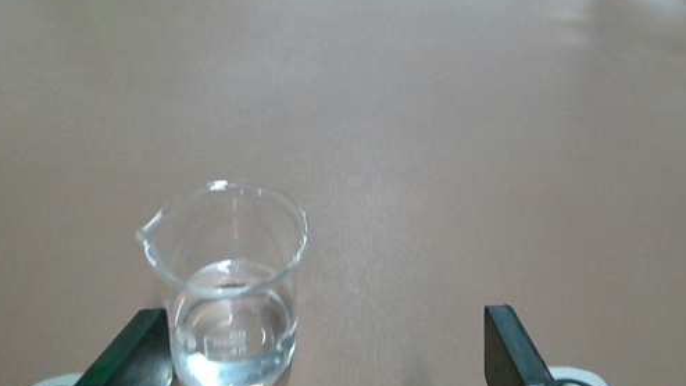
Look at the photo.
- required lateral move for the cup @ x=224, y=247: Left.
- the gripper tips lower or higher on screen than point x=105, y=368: Higher.
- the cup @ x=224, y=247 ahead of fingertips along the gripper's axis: 3 in.
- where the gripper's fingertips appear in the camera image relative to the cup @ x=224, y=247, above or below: Below.
